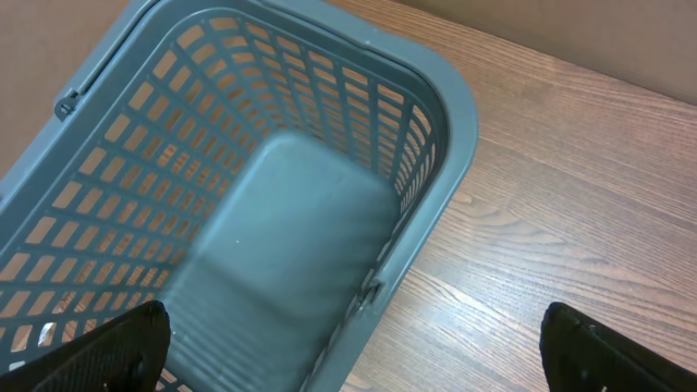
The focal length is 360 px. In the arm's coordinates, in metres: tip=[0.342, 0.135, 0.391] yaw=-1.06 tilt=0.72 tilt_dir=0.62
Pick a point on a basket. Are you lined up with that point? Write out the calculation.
Basket: pixel (209, 75)
Going straight down, the gripper lands at: (367, 304)
Offset right in the picture ≈ -0.168 m
Offset up in the picture ≈ 0.224 m
Picture right, in the arm's axes = (cos(yaw), sin(yaw)) = (cos(-1.06), sin(-1.06)) = (0.489, -0.872)
Picture up, in the arm's axes = (-sin(yaw), cos(yaw)) = (0.872, 0.489)
Move = offset right · picture right + offset up · picture up = -0.168 · (0.489, -0.872) + 0.224 · (0.872, 0.489) = (0.113, 0.256) m
Target = tip + move = (0.342, 0.135) + (0.113, 0.256) = (0.455, 0.391) m
Length of the move = √(0.113² + 0.256²) = 0.280 m
Lined up (within 0.02 m)? 0.280 ≥ 0.02, so no
